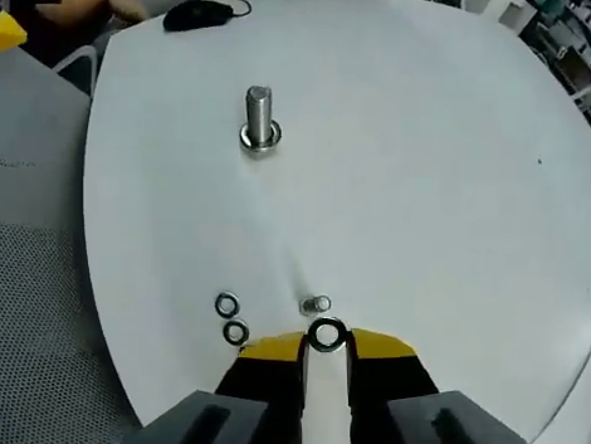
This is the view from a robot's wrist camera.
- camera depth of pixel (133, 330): 176 mm
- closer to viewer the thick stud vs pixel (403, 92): the thick stud
